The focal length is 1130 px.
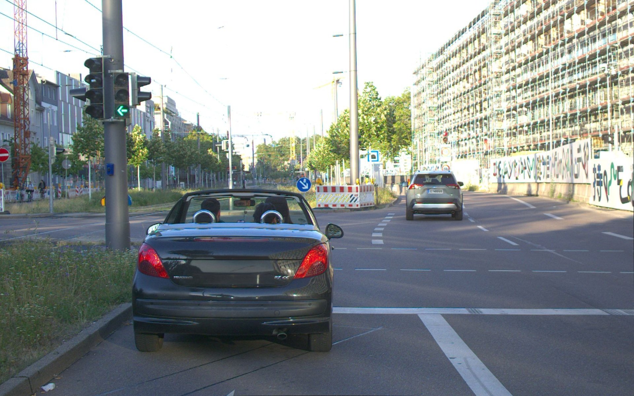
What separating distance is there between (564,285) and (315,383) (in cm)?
802

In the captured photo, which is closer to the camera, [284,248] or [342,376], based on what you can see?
[342,376]

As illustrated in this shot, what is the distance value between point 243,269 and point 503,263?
1093 cm

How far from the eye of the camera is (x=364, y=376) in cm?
847

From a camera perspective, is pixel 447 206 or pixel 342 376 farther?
pixel 447 206

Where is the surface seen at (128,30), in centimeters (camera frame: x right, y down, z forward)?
(-331, -288, 2008)

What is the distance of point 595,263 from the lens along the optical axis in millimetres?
19348

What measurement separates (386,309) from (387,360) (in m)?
3.28

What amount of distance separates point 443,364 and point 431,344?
46.5 inches

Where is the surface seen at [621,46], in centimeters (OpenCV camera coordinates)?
(2147, -1027, 7910)

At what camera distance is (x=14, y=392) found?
7.25m

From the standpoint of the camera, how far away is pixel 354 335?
10755mm

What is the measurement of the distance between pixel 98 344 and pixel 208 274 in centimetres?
131

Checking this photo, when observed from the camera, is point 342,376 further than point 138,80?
No

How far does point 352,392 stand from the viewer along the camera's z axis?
25.9 feet

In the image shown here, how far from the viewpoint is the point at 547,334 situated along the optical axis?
10846 mm

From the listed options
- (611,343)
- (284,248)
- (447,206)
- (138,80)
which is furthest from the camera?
(447,206)

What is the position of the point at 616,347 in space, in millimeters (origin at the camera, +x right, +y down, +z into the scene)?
(2676, 1358, 10026)

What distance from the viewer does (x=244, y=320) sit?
355 inches

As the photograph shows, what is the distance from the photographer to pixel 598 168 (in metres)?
50.7

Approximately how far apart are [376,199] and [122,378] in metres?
40.9

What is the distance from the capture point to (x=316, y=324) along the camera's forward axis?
9.10 meters

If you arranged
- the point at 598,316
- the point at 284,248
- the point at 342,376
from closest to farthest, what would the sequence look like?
the point at 342,376 < the point at 284,248 < the point at 598,316
